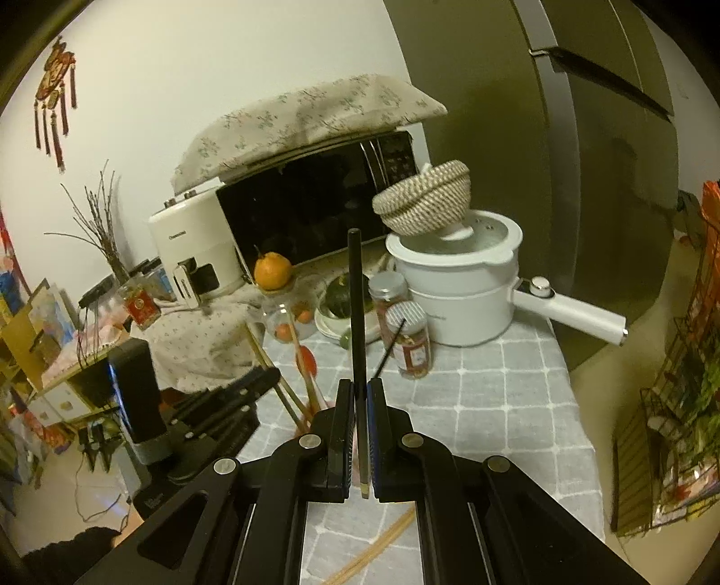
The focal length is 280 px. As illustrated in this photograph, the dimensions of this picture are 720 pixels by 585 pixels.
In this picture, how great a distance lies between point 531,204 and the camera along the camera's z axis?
46.8 cm

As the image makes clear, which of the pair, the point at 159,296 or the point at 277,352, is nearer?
the point at 277,352

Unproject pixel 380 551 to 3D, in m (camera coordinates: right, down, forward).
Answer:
(0.021, 0.271, 0.234)

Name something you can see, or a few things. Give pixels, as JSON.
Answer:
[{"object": "black chopstick", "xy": [357, 297]}]

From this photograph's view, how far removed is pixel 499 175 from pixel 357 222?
359 mm

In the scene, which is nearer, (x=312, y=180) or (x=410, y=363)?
(x=410, y=363)

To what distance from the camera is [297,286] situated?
57.9 centimetres

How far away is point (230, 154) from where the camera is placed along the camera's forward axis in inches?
16.99

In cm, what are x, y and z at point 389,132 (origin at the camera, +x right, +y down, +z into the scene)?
(5.9, -40.2, 50.5)

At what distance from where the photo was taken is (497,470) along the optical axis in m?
0.061

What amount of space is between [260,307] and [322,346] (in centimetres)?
23.7

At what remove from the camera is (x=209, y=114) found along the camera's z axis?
60.9cm

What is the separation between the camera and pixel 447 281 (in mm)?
381

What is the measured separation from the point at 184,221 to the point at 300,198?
30.5 centimetres

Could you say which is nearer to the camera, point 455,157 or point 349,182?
point 349,182

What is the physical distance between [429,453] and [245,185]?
0.593 m

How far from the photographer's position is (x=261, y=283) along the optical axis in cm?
52.4

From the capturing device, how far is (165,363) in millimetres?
658
